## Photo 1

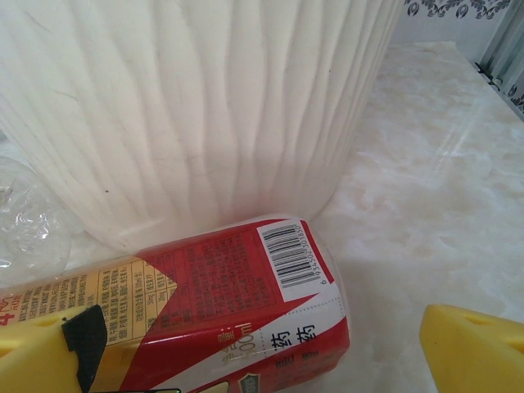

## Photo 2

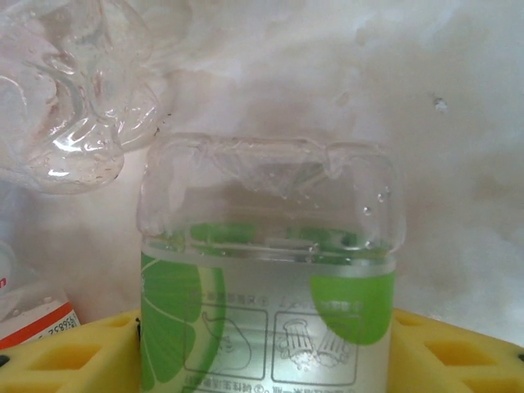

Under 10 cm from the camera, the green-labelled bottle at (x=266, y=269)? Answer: Yes
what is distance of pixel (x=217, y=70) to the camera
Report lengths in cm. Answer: 12.0 cm
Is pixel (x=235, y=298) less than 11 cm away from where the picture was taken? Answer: Yes
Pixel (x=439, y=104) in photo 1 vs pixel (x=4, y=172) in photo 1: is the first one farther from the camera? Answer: Yes
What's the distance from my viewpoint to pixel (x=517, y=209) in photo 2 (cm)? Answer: 11.0 cm
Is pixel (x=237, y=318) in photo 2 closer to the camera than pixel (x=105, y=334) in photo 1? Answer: Yes
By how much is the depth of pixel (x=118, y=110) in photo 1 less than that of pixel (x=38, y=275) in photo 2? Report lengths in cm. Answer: 2.3 cm
